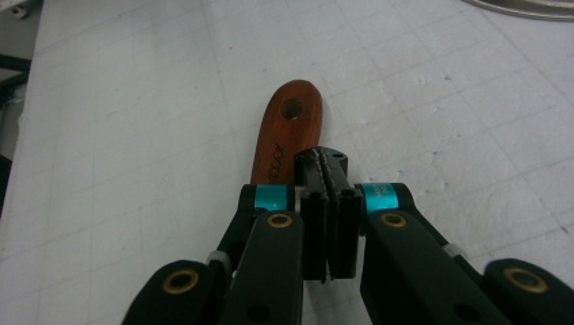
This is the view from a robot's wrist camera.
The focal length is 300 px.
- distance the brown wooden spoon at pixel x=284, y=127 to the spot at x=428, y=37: 3 in
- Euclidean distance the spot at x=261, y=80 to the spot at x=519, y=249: 5 in
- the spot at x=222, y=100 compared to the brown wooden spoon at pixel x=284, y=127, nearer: the brown wooden spoon at pixel x=284, y=127
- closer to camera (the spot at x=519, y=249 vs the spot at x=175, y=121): the spot at x=519, y=249
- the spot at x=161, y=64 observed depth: 7 in
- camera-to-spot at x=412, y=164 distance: 4 in
